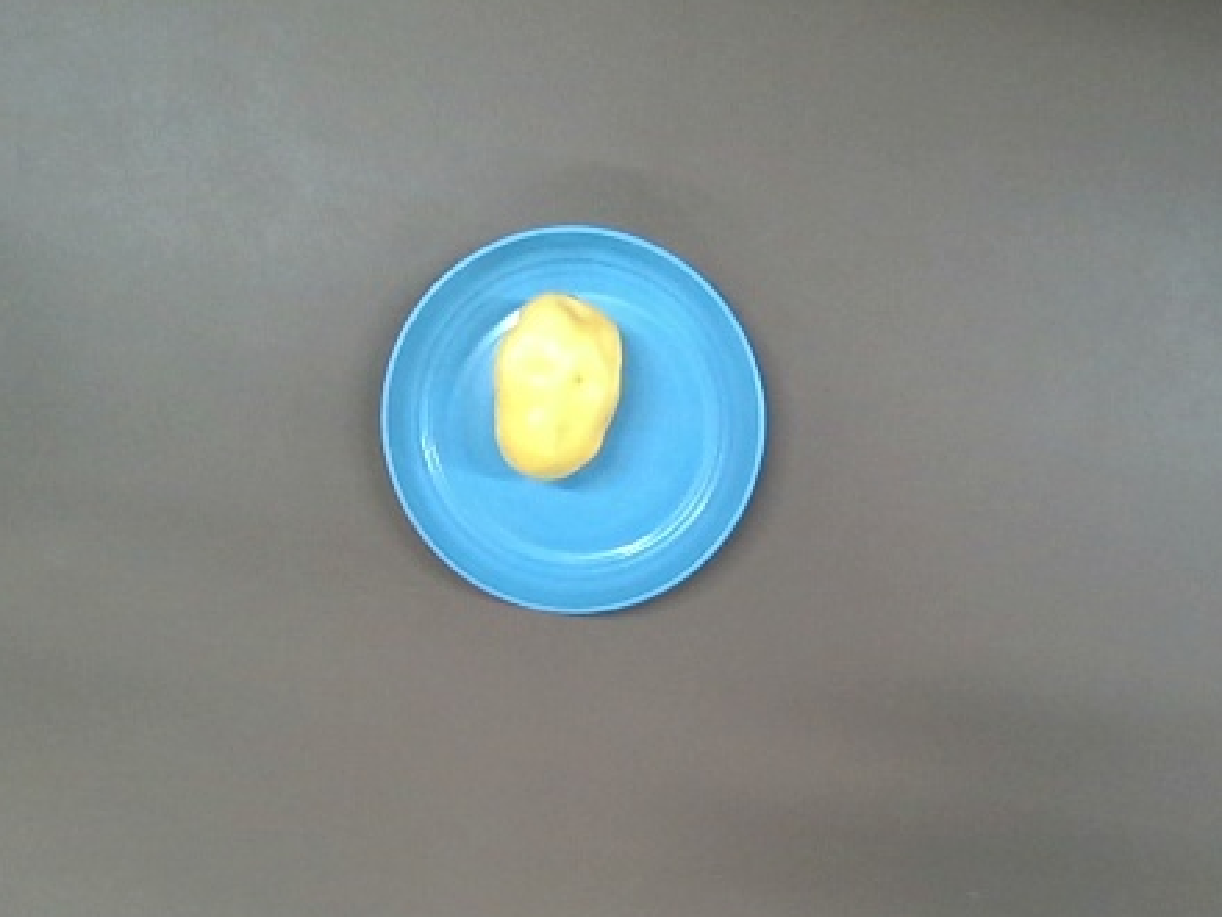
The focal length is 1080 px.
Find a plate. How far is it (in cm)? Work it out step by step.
Location: (592, 543)
Opposite edges: (573, 226), (573, 612)
Apparent span = 612 − 226 = 386 px
True span ≈ 20.3 cm
Distance = focal length × true span / apparent span = 1080 × 20.3 / 386 = 56.8 cm
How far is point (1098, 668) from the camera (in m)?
0.619
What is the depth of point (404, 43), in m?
0.548
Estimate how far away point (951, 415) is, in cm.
58.9
